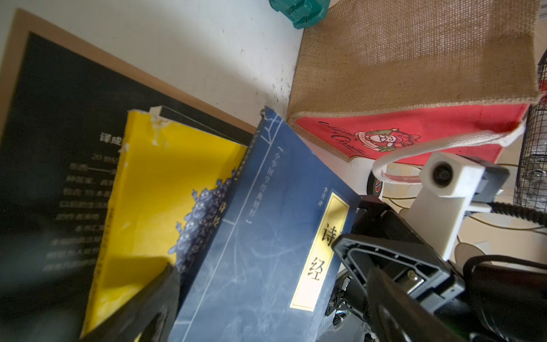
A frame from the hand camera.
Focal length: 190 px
Turning the image 90 degrees clockwise, in which half would the yellow book at (177,164) land, top or bottom? top
Looking at a transparency of this image from its reverse side, is the canvas bag at (411,73) to the left or right? left
